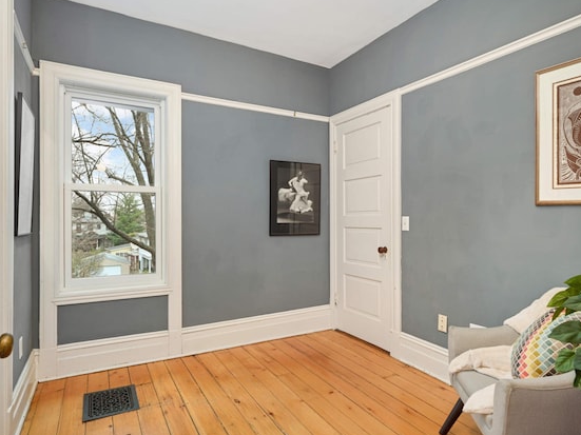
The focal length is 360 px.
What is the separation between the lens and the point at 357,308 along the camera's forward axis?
344cm

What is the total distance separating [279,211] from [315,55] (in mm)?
1568

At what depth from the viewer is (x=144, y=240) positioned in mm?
3038

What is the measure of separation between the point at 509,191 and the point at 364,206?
132 cm

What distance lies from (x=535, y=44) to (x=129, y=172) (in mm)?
2949

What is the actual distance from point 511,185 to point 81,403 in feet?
9.73

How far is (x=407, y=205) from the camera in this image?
2.90 metres

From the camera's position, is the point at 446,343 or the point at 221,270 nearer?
the point at 446,343

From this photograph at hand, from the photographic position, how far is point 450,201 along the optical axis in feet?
8.41

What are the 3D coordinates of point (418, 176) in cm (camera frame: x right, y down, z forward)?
(99, -32, 281)

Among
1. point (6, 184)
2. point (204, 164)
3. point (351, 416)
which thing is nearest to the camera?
point (6, 184)

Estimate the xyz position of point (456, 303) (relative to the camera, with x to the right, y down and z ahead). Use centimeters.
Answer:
(117, 61, 253)

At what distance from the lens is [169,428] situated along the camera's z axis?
1.99 meters

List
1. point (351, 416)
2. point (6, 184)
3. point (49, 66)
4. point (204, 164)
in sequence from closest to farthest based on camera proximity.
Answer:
point (6, 184), point (351, 416), point (49, 66), point (204, 164)

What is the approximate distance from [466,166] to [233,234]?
6.45 ft

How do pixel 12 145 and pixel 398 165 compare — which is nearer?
pixel 12 145

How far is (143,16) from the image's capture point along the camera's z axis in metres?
2.85

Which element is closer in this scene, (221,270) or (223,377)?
(223,377)

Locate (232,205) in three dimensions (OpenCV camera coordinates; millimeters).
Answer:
(-525, -105, 3263)

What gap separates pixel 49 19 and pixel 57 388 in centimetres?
258

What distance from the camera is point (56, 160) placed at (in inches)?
102

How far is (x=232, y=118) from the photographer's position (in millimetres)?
3263

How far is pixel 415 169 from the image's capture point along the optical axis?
2826 millimetres
